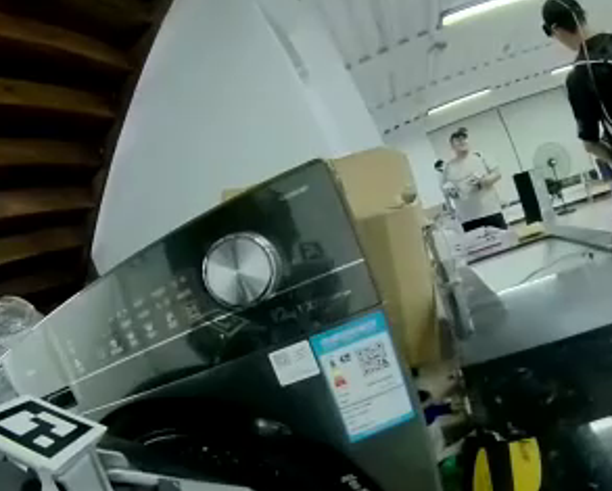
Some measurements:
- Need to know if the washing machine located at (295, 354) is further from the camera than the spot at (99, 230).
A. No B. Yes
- A. No
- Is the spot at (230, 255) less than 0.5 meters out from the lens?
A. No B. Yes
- B. Yes
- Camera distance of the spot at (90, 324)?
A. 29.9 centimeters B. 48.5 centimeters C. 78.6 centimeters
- A. 29.9 centimeters
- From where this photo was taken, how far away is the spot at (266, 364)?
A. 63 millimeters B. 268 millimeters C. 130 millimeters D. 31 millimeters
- B. 268 millimeters
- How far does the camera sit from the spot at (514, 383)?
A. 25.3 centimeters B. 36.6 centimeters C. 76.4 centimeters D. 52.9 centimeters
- B. 36.6 centimeters
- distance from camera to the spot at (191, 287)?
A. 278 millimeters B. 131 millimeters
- A. 278 millimeters
